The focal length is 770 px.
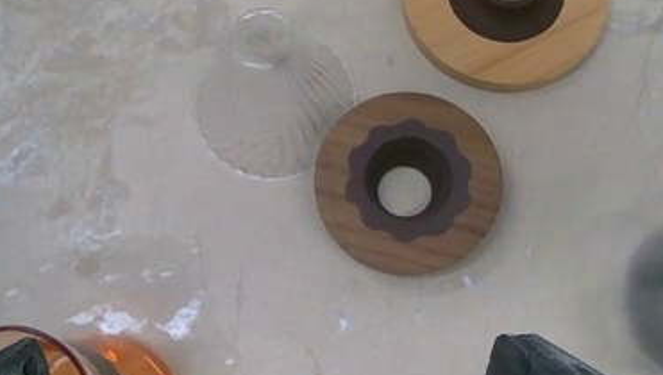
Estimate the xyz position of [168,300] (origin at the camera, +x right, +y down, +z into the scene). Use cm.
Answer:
(-8.9, 6.2, 41.7)

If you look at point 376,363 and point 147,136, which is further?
point 147,136

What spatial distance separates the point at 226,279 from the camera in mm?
420

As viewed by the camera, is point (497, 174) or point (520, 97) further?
point (520, 97)

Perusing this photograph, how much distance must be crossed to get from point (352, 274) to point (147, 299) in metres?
0.113

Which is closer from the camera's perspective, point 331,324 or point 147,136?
point 331,324

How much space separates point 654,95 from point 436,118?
13.6 cm

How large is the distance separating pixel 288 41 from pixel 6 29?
17.1cm

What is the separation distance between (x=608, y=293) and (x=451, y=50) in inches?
6.37

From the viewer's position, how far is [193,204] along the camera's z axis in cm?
43.2

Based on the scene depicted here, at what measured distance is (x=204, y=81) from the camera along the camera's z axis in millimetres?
454

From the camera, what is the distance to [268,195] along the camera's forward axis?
434 millimetres

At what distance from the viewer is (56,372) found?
0.941 ft

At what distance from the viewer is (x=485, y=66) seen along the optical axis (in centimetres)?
44.3

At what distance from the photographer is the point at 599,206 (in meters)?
0.431

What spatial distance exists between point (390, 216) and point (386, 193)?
30 millimetres

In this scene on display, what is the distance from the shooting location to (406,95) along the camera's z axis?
0.422 m

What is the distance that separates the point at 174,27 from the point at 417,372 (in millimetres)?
246

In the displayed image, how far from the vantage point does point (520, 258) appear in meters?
0.423

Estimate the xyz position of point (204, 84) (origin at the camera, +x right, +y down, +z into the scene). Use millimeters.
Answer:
(-75, -60, 453)

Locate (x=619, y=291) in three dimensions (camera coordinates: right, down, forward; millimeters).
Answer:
(157, 57, 417)
